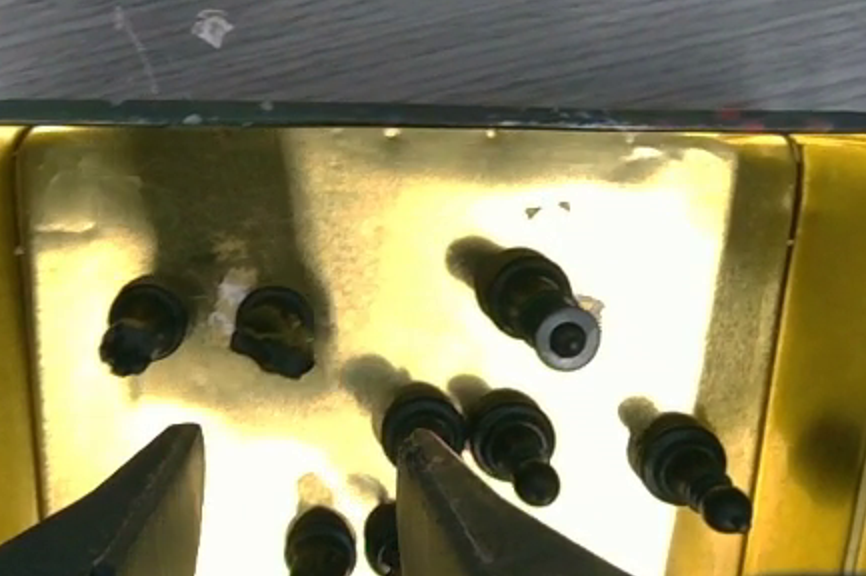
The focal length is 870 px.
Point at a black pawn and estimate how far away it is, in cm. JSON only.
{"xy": [679, 457], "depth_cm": 19.0}
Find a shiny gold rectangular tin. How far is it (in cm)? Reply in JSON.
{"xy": [749, 233], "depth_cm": 18.8}
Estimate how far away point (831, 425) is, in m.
0.174
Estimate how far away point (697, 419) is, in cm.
20.0
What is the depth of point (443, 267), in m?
0.193
